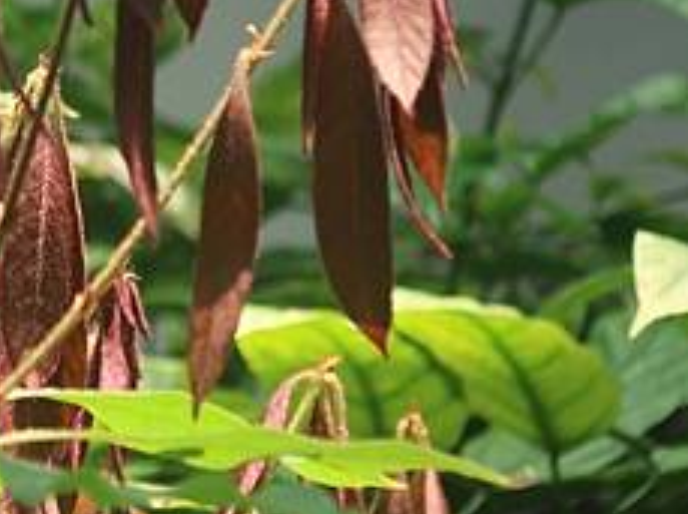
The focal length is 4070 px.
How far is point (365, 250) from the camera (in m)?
0.969
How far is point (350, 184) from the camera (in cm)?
96.8
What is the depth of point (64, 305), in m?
1.068
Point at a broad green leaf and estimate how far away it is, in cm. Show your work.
Position in the image: (253, 443)
Opposite edges: (43, 395), (500, 479)
Size in the image = sqrt((500 - 43)^2 + (479 - 395)^2) = 465 px
Real size: about 11.4 cm
Distance = focal length * real size / size in the image = 4070 * 11.4 / 465 = 99.8 cm
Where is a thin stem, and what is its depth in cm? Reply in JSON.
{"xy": [190, 148], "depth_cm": 101.6}
